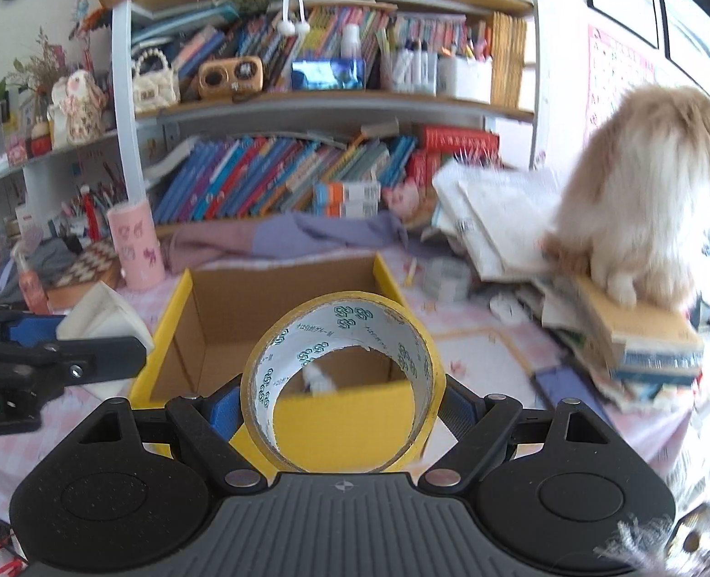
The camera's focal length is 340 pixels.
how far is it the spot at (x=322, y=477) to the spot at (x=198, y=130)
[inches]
38.7 inches.
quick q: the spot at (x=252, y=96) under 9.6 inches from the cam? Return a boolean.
False
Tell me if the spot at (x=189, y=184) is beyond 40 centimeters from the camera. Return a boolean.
True
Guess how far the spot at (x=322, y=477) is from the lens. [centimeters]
5.3 centimeters.
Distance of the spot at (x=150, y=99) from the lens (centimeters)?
53.9 centimeters.
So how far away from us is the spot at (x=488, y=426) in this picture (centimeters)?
7.4 centimeters.
